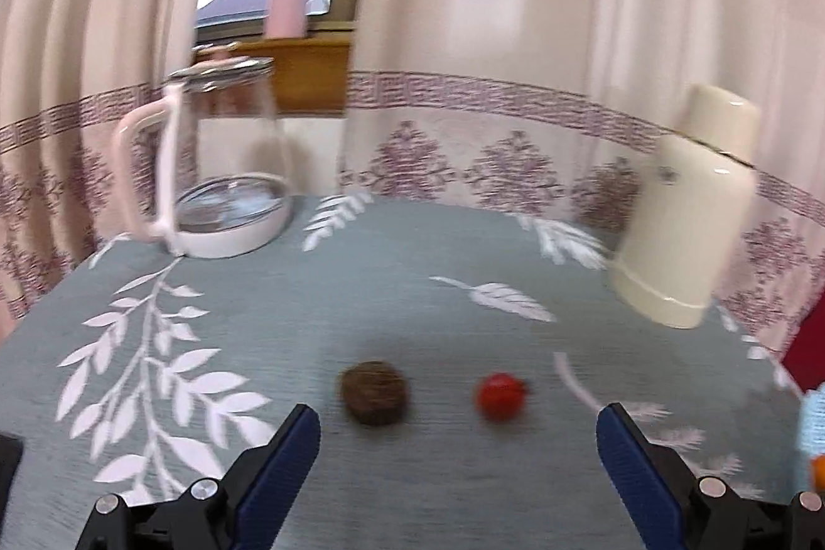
Determine whether the small red tomato is narrower than 0.05 m.

yes

